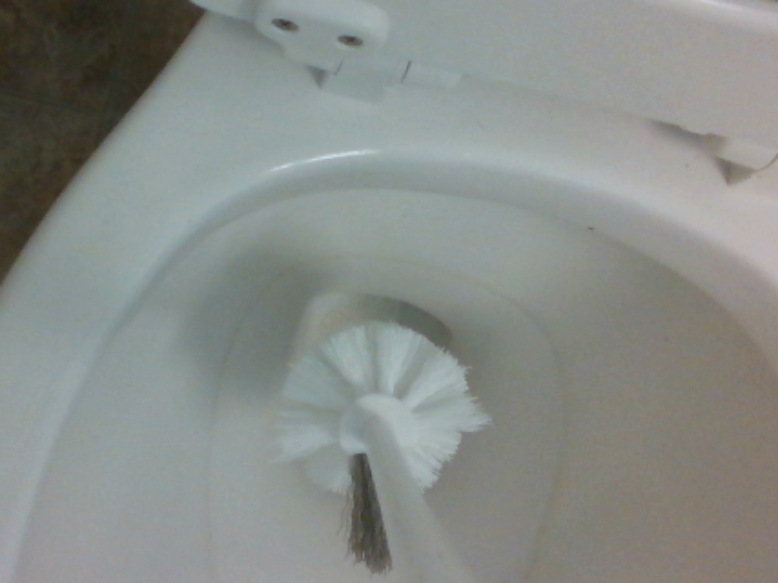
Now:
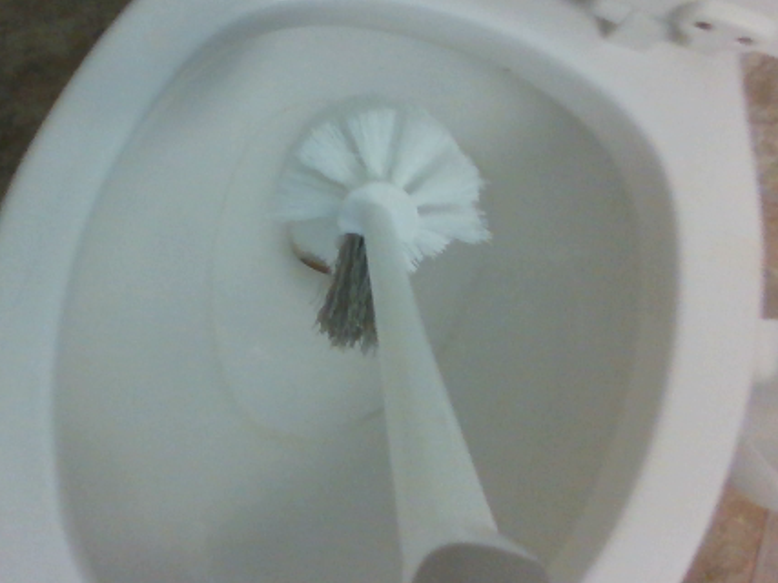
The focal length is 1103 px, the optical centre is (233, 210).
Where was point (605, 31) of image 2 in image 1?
[737, 177]
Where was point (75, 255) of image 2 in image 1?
out of view
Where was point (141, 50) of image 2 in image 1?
[81, 268]
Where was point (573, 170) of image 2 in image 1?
[675, 340]
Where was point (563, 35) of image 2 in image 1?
[671, 184]
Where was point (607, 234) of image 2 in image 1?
[740, 431]
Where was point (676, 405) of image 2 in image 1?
out of view
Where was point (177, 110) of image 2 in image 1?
[140, 321]
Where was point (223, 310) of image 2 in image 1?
[223, 547]
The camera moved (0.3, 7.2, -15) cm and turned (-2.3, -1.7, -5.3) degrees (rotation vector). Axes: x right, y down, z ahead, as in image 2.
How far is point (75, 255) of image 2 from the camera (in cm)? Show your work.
In image 1: out of view, so can't triangulate
Estimated depth ~ 48.1 cm
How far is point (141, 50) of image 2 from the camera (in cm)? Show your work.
In image 1: (81, 268)
Lens distortion: small
Without the rotation = (81, 268) rotated by (2.3, 1.7, 5.3) degrees = (112, 211)
Parallax in y = 211 - 50 = 161 px
Pixels from centre = 211 - 210 = 1 px
Depth = (focal length * move down - pixels from centre * move ahead) / parallax = (1103 * 7.2 - 1 * (-15)) / 161 = (7941.6 - (-15)) / 161 = 7956.6 / 161 = 49.4 cm
